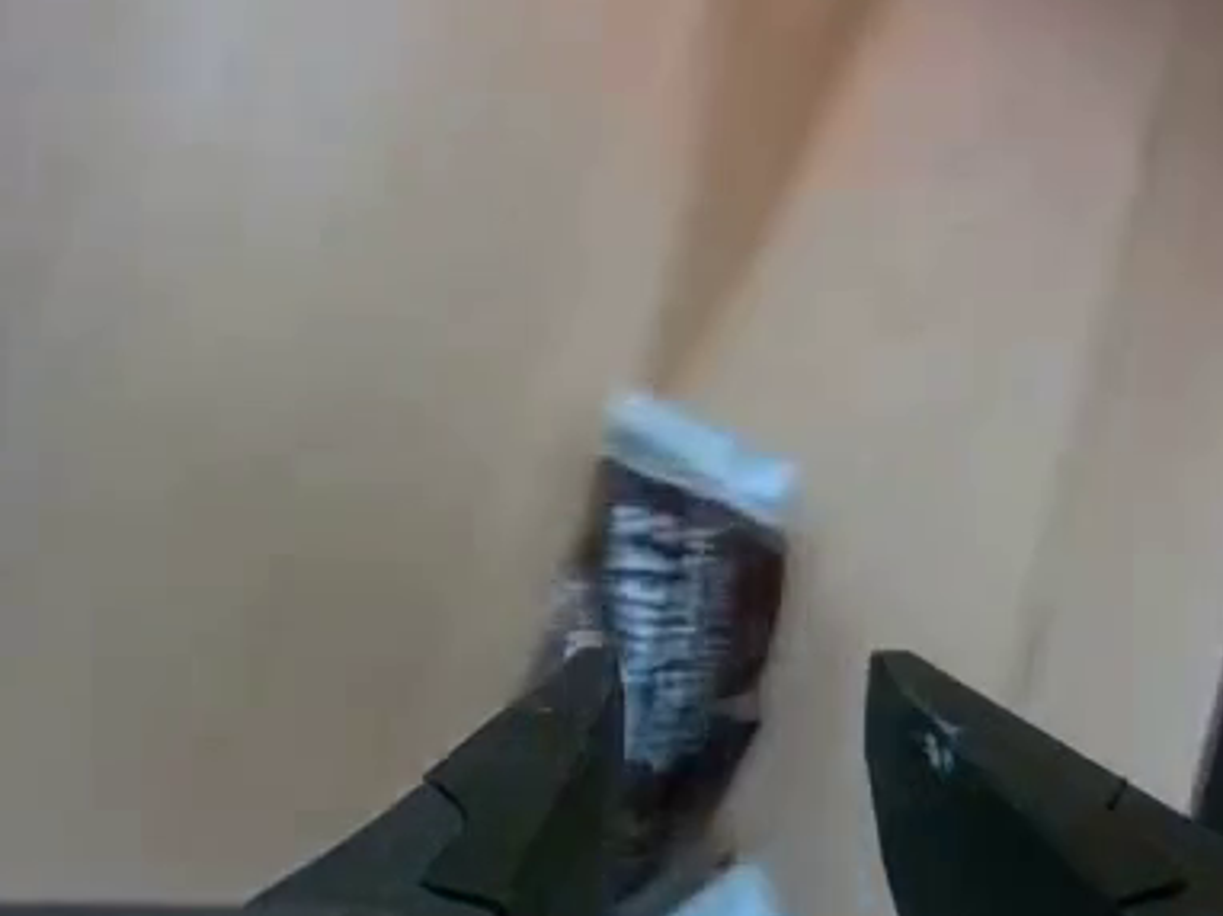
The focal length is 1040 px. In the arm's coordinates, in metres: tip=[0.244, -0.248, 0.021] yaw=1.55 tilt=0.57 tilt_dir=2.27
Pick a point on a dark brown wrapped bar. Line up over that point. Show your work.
Dark brown wrapped bar: at (670, 629)
Where the gripper would land: (664, 679)
Error right in the picture ≈ 0.001 m
Error up in the picture ≈ 0.007 m
Picture right, in the arm's axes = (cos(yaw), sin(yaw)) = (cos(1.55), sin(1.55)) = (0.021, 1.000)
Picture up, in the arm's axes = (-sin(yaw), cos(yaw)) = (-1.000, 0.021)
Move = error right × picture right + error up × picture up = 0.001 × (0.021, 1.000) + 0.007 × (-1.000, 0.021) = (-0.007, 0.001) m
New position = tip + move = (0.244, -0.248) + (-0.007, 0.001) = (0.237, -0.247) m
Distance to move = √((-0.007)² + 0.001²) = 0.007 m
Lined up already (within 0.02 m)? 0.007 < 0.02, so yes
